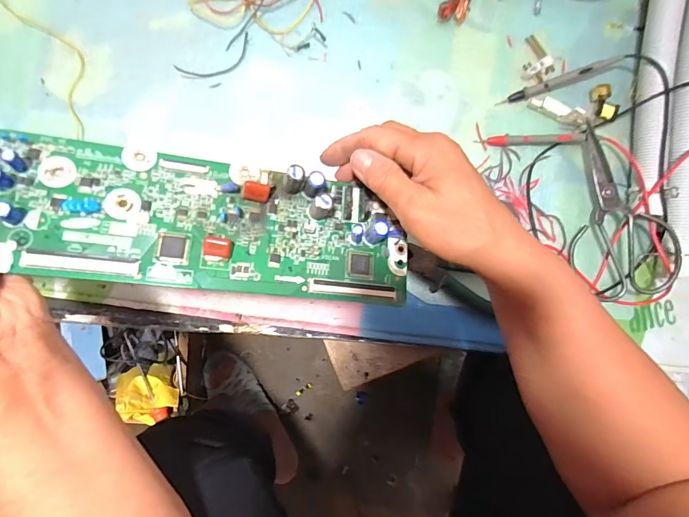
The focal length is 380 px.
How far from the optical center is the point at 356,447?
2.355 ft

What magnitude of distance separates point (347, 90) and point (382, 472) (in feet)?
2.149

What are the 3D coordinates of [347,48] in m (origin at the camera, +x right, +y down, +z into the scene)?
(0.004, -0.243, 0.442)

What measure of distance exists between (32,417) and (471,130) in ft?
1.498

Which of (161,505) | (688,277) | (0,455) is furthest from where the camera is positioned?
(688,277)

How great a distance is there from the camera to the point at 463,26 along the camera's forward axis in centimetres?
44.5

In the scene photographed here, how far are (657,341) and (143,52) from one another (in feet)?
2.257

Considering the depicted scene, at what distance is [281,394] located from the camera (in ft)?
2.348

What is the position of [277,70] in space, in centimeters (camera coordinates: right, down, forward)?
(-7.8, -21.6, 44.0)

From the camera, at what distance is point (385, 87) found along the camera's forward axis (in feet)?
1.448

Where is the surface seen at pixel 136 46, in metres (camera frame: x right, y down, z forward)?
(-0.241, -0.245, 0.442)

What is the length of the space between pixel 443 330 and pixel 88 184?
36.0 cm

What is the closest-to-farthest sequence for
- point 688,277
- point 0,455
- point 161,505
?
point 0,455
point 161,505
point 688,277

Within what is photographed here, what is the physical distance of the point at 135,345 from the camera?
0.617 meters

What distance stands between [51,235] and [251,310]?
229 millimetres

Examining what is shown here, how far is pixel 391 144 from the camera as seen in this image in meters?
0.243

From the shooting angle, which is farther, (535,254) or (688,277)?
(688,277)

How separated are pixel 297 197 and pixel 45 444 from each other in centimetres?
20.6

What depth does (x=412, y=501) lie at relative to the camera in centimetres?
70.3

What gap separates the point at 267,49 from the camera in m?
0.441

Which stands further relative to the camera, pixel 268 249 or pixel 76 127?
pixel 76 127

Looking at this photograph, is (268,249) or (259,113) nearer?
(268,249)

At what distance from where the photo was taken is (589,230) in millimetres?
444
